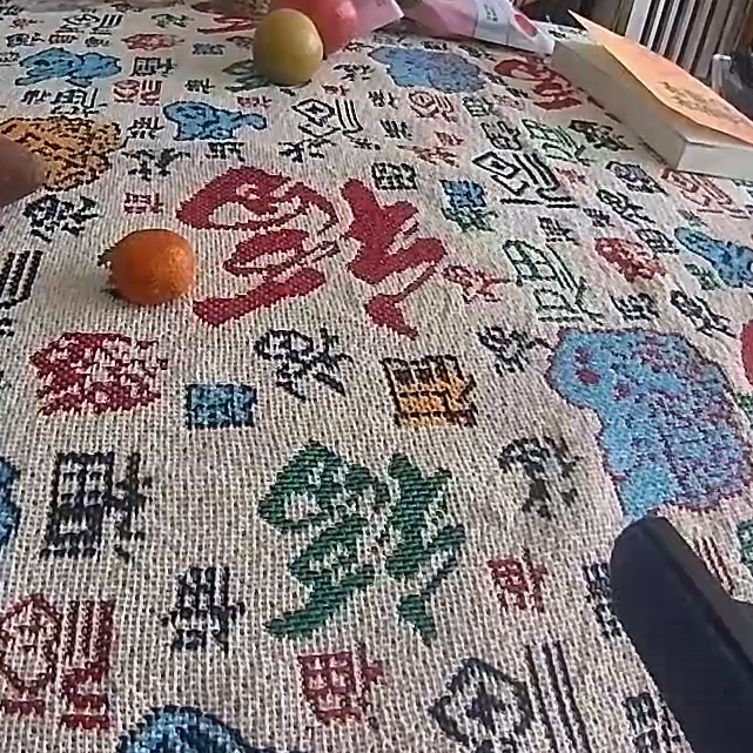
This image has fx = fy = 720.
- Which way does the small orange located at (148, 267) need to move relative to the camera to reach the book located at (697, 129), farther or closer?
[A] farther
[B] closer
- A
- The green fruit located at (286, 49) won't move. To reach it, does the small orange located at (148, 267) go up or down in the image?
[A] up
[B] down
- A
- Camera directions only: what left/right, up/down and forward/back move takes the green fruit located at (286, 49) to the book located at (697, 129)?
[A] right: 11.4 inches, down: 1.6 inches, back: 0.1 inches
[B] right: 11.4 inches, up: 1.6 inches, back: 0.1 inches
[C] left: 11.4 inches, up: 1.6 inches, back: 0.1 inches
[D] left: 11.4 inches, down: 1.6 inches, back: 0.1 inches
- A
- Quick check: is the small orange located at (148, 267) too wide for fingers that open to 3 inches?
[A] No
[B] Yes
- A
- Imagine someone sliding the small orange located at (148, 267) over to the green fruit located at (286, 49). Right or left, in the image?
[A] left
[B] right
- B
